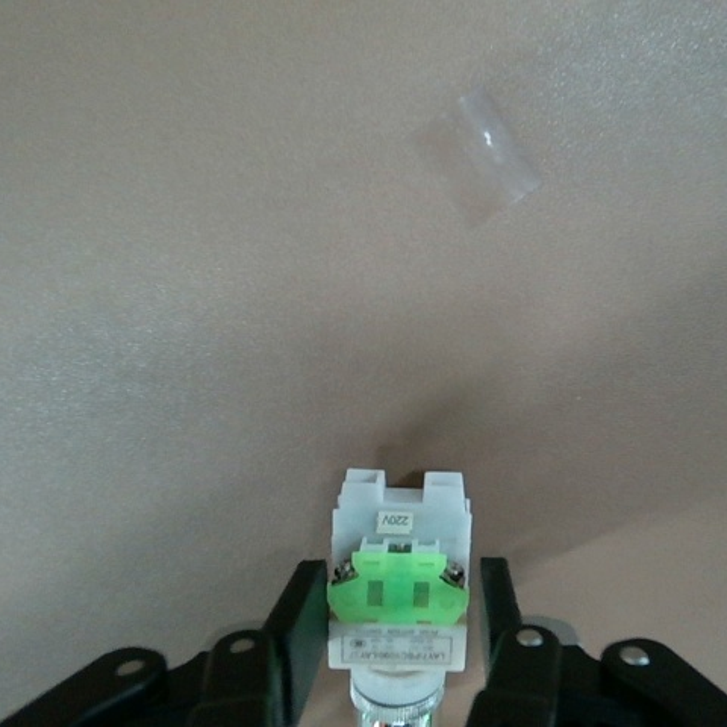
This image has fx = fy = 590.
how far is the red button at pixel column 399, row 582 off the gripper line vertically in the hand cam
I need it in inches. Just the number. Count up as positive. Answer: 0.4
